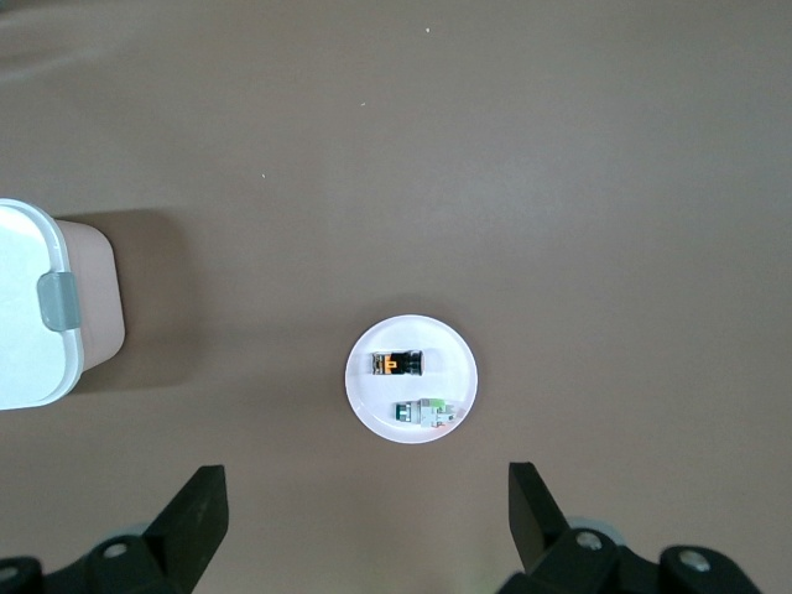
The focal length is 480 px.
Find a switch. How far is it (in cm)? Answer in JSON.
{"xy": [399, 364], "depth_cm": 64.7}
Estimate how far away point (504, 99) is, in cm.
63.9
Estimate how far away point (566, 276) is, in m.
0.662
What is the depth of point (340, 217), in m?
0.665
